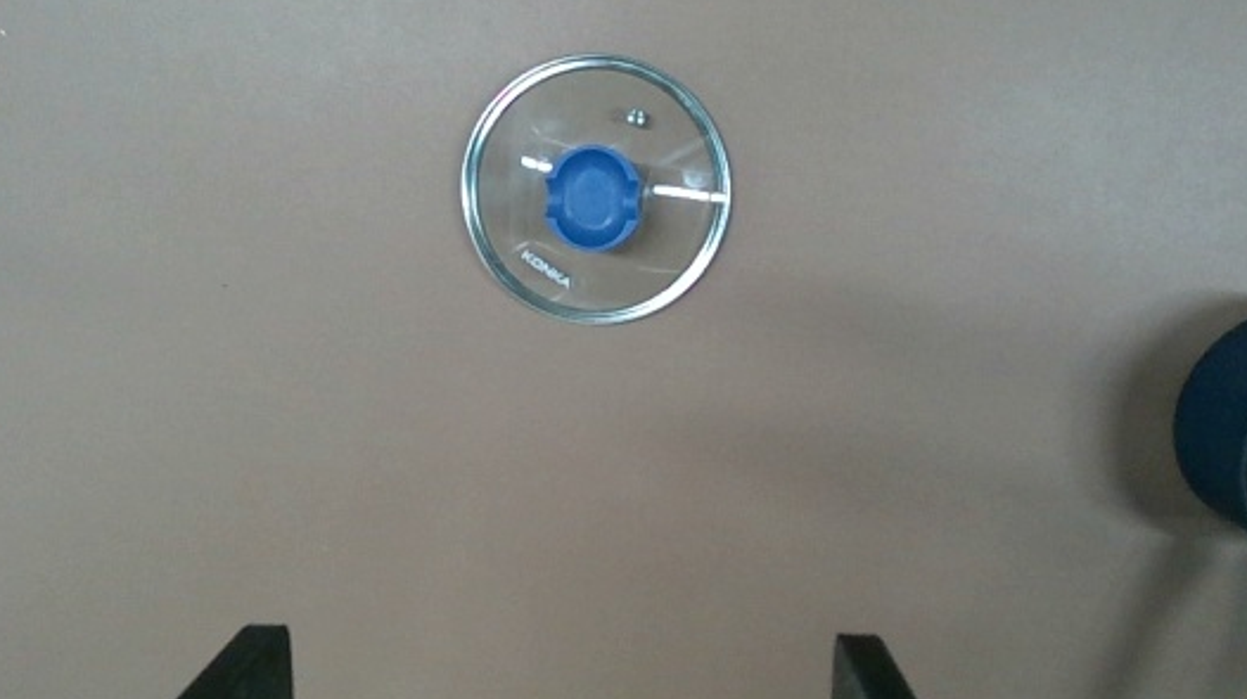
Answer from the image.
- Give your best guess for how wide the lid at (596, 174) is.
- 170 millimeters.
